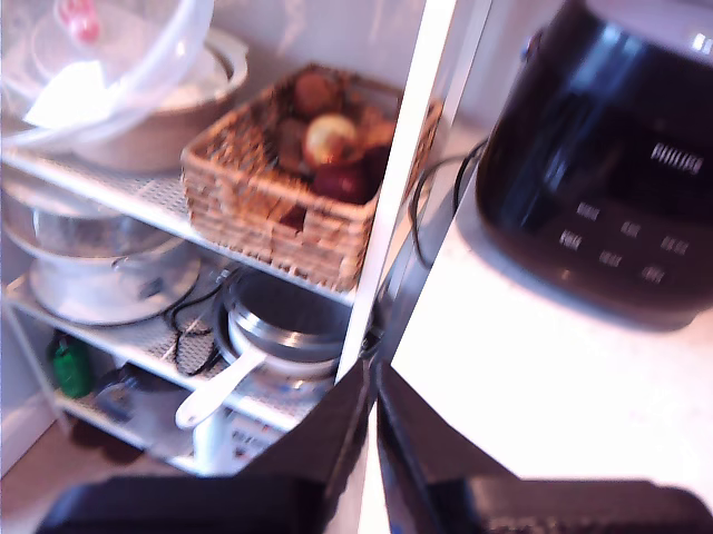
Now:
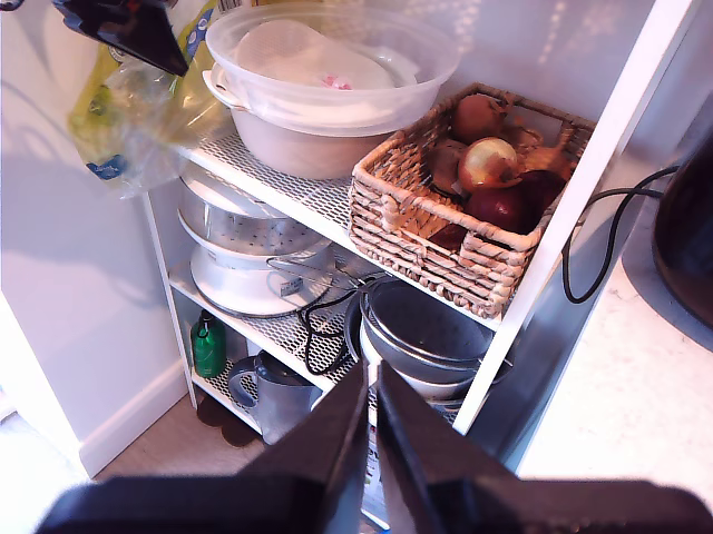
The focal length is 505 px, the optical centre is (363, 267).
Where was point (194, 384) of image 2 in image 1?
[61, 408]
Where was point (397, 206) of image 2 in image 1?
[232, 189]
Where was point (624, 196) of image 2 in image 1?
[460, 163]
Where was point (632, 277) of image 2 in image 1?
[466, 236]
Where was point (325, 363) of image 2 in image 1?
[197, 364]
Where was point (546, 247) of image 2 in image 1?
[382, 215]
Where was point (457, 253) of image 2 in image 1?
[302, 230]
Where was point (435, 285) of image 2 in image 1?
[287, 266]
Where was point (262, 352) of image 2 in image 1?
[127, 362]
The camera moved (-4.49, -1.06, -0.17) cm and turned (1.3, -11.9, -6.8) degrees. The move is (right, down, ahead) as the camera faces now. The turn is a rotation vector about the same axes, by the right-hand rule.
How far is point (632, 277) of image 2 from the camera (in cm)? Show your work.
In image 1: (466, 236)
Lens distortion: small
Without the rotation = (466, 236) rotated by (-1.3, 11.9, 6.8) degrees = (584, 266)
Parallax in x = 584 - 632 = -48 px
Pixels from centre = 584 - 363 = 221 px
Depth = (focal length * move right - pixels from centre * move ahead) / parallax = (505 * (-4.49) - 221 * (-0.17)) / (-48) = (-2267.45 - (-37.57)) / (-48) = -2229.88 / (-48) = 46.5 cm
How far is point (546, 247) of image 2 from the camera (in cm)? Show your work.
In image 1: (382, 215)
Lens distortion: small
Without the rotation = (382, 215) rotated by (-1.3, 11.9, 6.8) degrees = (495, 234)
Parallax in x = 495 - 546 = -51 px
Pixels from centre = 495 - 363 = 132 px
Depth = (focal length * move right - pixels from centre * move ahead) / parallax = (505 * (-4.49) - 132 * (-0.17)) / (-51) = (-2267.45 - (-22.44)) / (-51) = -2245.01 / (-51) = 44.0 cm
